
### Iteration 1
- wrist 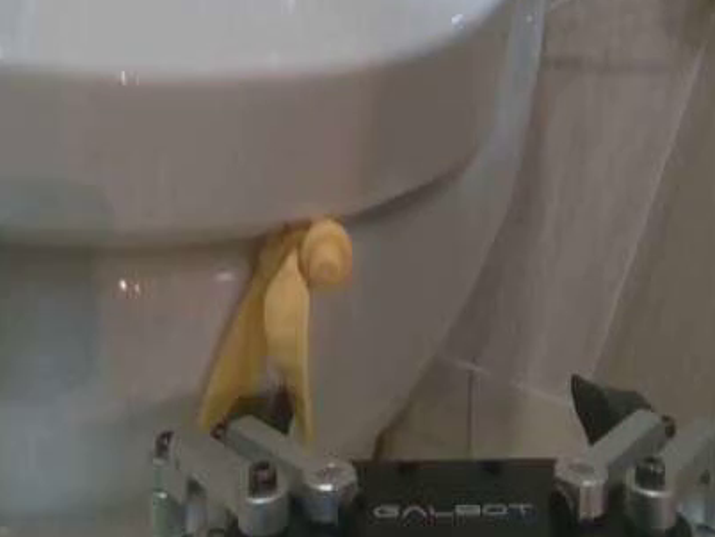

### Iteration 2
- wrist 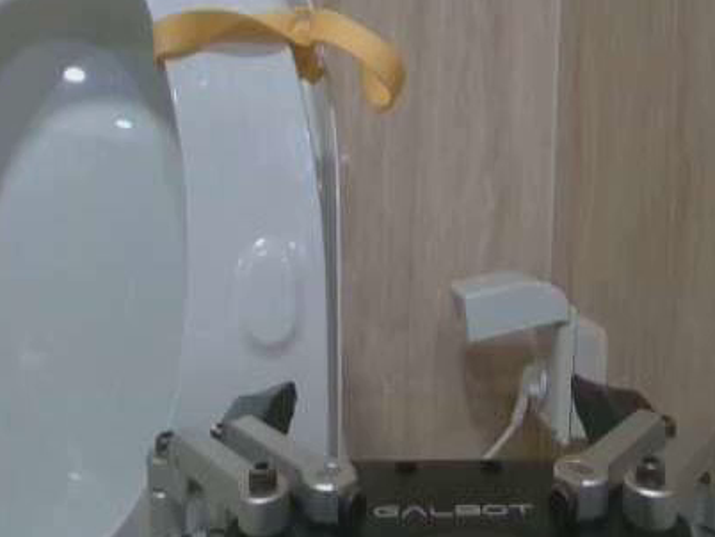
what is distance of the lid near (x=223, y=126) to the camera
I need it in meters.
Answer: Approximately 0.341 m.
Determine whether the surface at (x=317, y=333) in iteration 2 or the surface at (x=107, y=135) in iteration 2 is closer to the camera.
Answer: The surface at (x=317, y=333) in iteration 2.
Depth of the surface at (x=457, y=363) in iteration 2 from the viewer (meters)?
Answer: Approximately 0.733 m.
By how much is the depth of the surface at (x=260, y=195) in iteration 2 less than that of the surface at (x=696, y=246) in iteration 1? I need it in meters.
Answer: 0.319 m.
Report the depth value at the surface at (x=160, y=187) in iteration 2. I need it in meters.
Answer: Approximately 0.410 m.
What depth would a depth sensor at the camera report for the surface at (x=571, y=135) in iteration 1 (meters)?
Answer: Approximately 0.813 m.
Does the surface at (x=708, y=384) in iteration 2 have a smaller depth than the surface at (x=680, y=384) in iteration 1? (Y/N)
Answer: Y.
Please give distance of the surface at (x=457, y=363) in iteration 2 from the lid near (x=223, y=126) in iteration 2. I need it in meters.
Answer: Approximately 0.468 m.
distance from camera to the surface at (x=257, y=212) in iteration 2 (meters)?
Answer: Approximately 0.332 m.
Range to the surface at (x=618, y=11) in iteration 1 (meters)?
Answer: Approximately 0.744 m.
